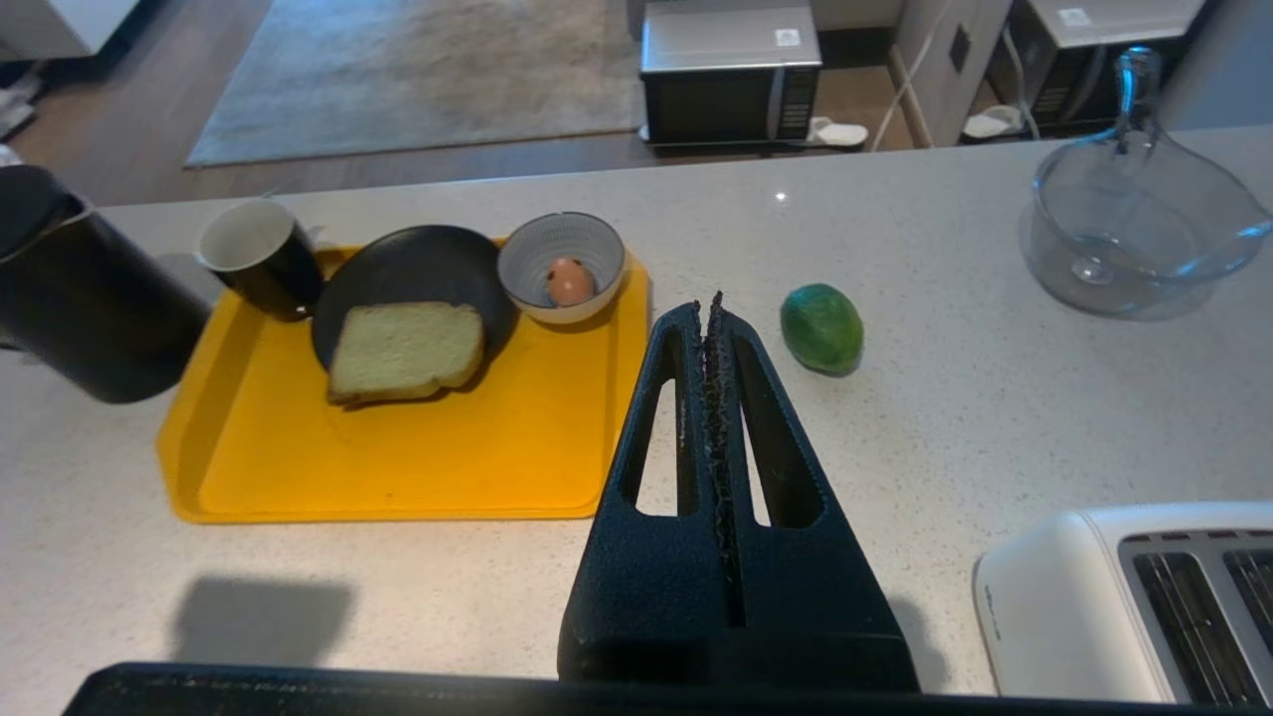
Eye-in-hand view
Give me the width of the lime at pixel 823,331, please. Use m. about 0.068 metres
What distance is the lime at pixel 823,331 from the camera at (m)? about 0.534 metres
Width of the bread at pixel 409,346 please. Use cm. about 13.8 centimetres
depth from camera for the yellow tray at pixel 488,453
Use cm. about 55.5 centimetres
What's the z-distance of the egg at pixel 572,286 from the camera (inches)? about 23.3 inches
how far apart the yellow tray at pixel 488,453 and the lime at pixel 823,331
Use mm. about 304 millimetres
